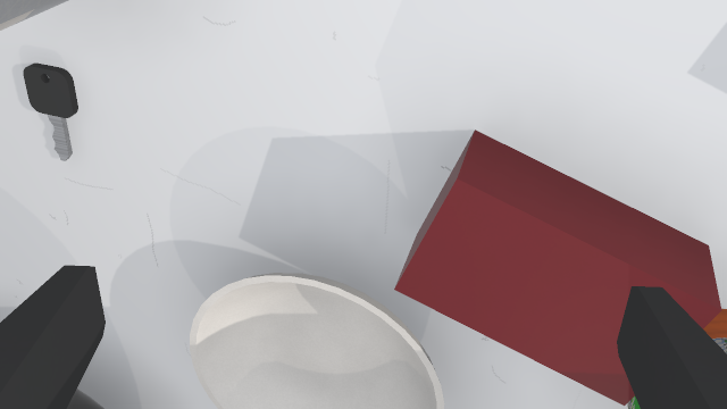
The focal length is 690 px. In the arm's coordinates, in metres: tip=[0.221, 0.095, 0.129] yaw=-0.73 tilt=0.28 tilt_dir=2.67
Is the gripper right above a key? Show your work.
Key: pixel (52, 100)
Going straight down, the gripper lands at: (489, 25)
Offset right in the image ≈ -0.165 m
Offset up in the image ≈ -0.050 m
Image right, in the arm's axes = (cos(yaw), sin(yaw)) = (cos(-0.73), sin(-0.73)) = (0.745, -0.667)
Image up, in the arm's axes = (-sin(yaw), cos(yaw)) = (0.667, 0.745)
Move = offset right · image right + offset up · image up = -0.165 · (0.745, -0.667) + (-0.050) · (0.667, 0.745) = (-0.156, 0.073) m
New position = tip + move = (0.221, 0.095) + (-0.156, 0.073) = (0.065, 0.168) m
Length of the move = √((-0.156)² + 0.073²) = 0.172 m
Lined up (within 0.02 m)? 0.172 ≥ 0.02, so no
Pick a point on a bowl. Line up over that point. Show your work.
Bowl: pixel (308, 348)
Going straight down, the gripper lands at: (489, 25)
Offset right in the image ≈ -0.059 m
Offset up in the image ≈ -0.151 m
Image right, in the arm's axes = (cos(yaw), sin(yaw)) = (cos(-0.73), sin(-0.73)) = (0.745, -0.667)
Image up, in the arm's axes = (-sin(yaw), cos(yaw)) = (0.667, 0.745)
Move = offset right · image right + offset up · image up = -0.059 · (0.745, -0.667) + (-0.151) · (0.667, 0.745) = (-0.145, -0.073) m
New position = tip + move = (0.221, 0.095) + (-0.145, -0.073) = (0.076, 0.022) m
Length of the move = √((-0.145)² + (-0.073)²) = 0.162 m
Already lined up (within 0.02 m)? 0.162 ≥ 0.02, so no
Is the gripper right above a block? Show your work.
Block: pixel (549, 264)
Going straight down, the gripper lands at: (489, 25)
Offset right in the image ≈ 0.031 m
Offset up in the image ≈ -0.060 m
Image right, in the arm's axes = (cos(yaw), sin(yaw)) = (cos(-0.73), sin(-0.73)) = (0.745, -0.667)
Image up, in the arm's axes = (-sin(yaw), cos(yaw)) = (0.667, 0.745)
Move = offset right · image right + offset up · image up = 0.031 · (0.745, -0.667) + (-0.060) · (0.667, 0.745) = (-0.017, -0.065) m
New position = tip + move = (0.221, 0.095) + (-0.017, -0.065) = (0.204, 0.030) m
Length of the move = √((-0.017)² + (-0.065)²) = 0.067 m
Lined up (within 0.02 m)? 0.067 ≥ 0.02, so no
